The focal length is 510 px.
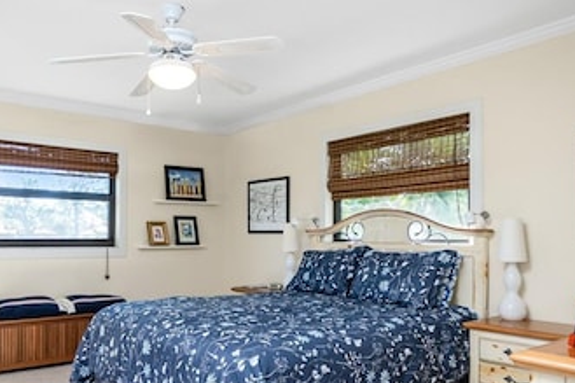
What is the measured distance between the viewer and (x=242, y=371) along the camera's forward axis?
214 centimetres

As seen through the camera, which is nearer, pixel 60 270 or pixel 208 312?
pixel 208 312

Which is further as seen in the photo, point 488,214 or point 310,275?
point 310,275

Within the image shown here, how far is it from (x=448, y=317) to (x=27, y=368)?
3.46 m

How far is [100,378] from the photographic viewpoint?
3.14 m

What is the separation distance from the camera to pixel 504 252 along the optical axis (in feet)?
11.0

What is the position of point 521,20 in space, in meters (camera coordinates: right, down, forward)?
(1.41, -1.03, 3.30)

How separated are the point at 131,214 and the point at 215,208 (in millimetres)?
1069

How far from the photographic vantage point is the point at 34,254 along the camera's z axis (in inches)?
182

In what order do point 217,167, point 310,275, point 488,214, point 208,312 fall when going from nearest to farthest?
1. point 208,312
2. point 488,214
3. point 310,275
4. point 217,167

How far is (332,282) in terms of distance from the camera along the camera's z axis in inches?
161

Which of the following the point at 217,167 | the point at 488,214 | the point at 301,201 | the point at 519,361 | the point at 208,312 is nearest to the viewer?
the point at 519,361

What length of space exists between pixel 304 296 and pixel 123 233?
2255 mm

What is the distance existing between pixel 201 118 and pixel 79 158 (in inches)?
55.0

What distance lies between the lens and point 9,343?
4.01 metres

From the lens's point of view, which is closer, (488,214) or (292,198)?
(488,214)

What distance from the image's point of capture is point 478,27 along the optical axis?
3.38 meters

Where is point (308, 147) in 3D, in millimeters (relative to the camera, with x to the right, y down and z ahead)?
(186, -411, 5025)

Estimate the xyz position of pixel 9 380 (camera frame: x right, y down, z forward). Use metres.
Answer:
(-2.25, 1.53, 3.84)

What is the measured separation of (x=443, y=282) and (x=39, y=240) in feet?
12.1

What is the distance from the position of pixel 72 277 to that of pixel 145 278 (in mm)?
784

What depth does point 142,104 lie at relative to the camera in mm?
5022

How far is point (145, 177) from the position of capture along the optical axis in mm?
5446
